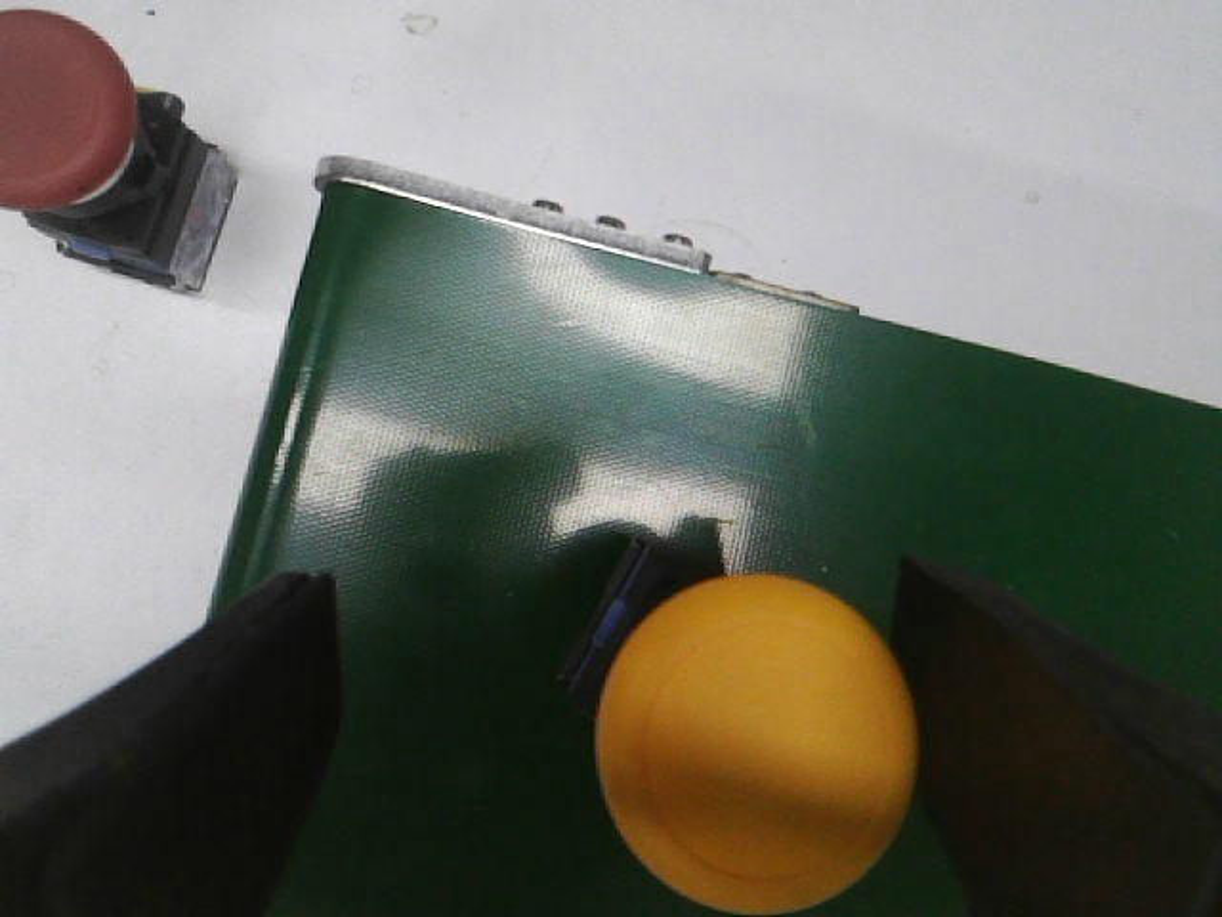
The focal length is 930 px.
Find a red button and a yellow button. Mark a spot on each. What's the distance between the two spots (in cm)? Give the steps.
Red button: at (65, 85), depth ≈ 17.6 cm
Yellow button: at (757, 725), depth ≈ 10.3 cm
Offset in the image plane ≈ 15.2 cm
Depth offset = 17.6 − 10.3 = 7.3 cm
Total distance = √(offset in the image plane² + depth offset²) = √(15.2² + 7.3²) = 16.9 cm
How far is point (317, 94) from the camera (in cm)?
25.6
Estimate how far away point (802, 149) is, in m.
0.269
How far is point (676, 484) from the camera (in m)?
0.186
